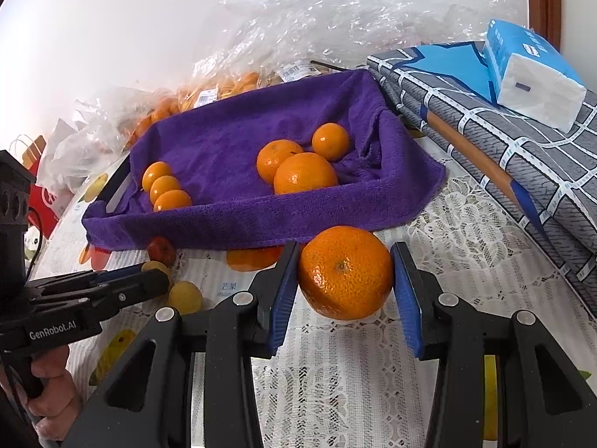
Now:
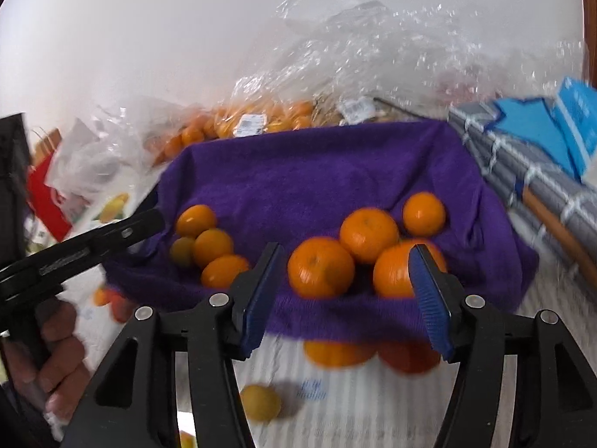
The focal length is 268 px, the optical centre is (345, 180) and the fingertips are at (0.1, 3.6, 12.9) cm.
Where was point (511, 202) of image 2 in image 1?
[422, 129]
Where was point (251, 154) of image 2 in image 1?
[204, 120]
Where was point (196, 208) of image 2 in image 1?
[155, 165]
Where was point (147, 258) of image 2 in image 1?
[121, 213]
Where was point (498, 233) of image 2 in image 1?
[393, 146]
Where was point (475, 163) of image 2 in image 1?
[387, 99]
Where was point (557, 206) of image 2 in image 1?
[454, 118]
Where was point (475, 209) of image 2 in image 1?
[372, 129]
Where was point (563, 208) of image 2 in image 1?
[459, 119]
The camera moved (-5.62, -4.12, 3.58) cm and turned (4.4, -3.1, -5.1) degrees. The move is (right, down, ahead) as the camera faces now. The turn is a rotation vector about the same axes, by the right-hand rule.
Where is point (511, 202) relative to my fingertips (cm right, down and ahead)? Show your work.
Match in image 1: (422, 129)
Lens distortion: too large to triangulate
Estimated depth ≈ 19.6 cm
Right of the camera ≈ 14.2 cm
Down from the camera ≈ 1.8 cm
Offset = (right, down, depth) - fingertips = (14.2, 1.8, 19.6) - (0.1, 3.6, 12.9) = (14.1, -1.8, 6.7) cm
If I closed now, would that point be between the fingertips? no
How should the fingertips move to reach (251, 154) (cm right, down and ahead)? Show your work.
Match in image 1: (204, 120)
Lens distortion: too large to triangulate
Estimated depth ≈ 30.4 cm
Right of the camera ≈ -11.1 cm
Down from the camera ≈ -3.2 cm
Offset = (right, down, depth) - fingertips = (-11.1, -3.2, 30.4) - (0.1, 3.6, 12.9) = (-11.2, -6.8, 17.5) cm
If I closed now, would that point be between the fingertips? no
